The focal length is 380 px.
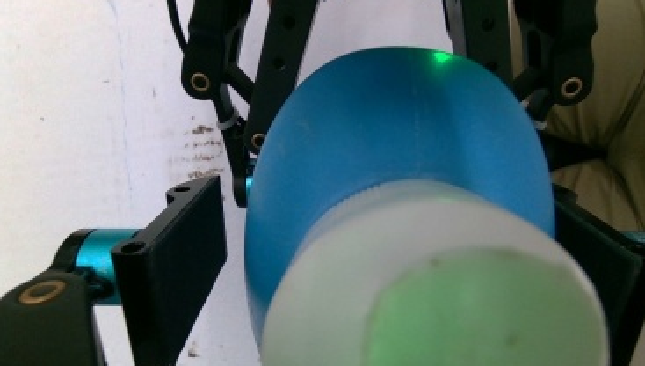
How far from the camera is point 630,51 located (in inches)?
15.12

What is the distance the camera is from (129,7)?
301mm

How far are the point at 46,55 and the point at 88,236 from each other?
0.979ft

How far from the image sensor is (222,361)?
308 mm

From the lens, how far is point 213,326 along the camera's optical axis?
1.008ft

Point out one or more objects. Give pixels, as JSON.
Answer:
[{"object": "white cap", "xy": [436, 303]}]

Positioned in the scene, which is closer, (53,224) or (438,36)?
(438,36)

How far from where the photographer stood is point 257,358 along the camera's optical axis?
0.307m

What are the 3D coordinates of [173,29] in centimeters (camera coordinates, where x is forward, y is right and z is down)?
(27.7, -10.7, -11.0)

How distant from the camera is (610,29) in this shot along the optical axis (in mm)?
387

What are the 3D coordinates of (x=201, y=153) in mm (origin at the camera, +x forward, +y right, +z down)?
(302, -95, -23)

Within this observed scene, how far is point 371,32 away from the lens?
11.47 inches

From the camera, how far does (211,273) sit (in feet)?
0.331

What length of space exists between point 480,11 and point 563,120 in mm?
395

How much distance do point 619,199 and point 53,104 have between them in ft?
1.811

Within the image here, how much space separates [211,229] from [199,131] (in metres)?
0.218

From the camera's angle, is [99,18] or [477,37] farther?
[99,18]
